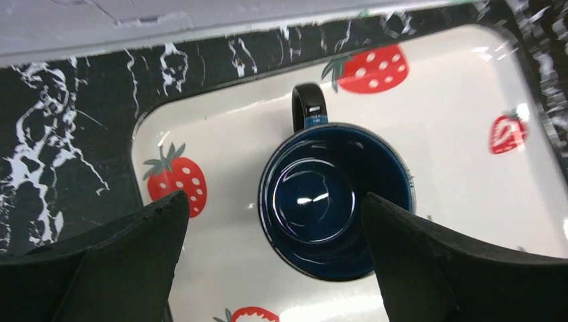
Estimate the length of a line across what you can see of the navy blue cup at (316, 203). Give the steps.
Actual size ≈ 8.5 cm
Edge pixels: (281, 256), (366, 130)
Apparent size = sqrt((366 - 281)^2 + (256 - 130)^2) = 152 px
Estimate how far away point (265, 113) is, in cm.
25.0
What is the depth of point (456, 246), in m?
0.08
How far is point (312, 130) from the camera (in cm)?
16.7
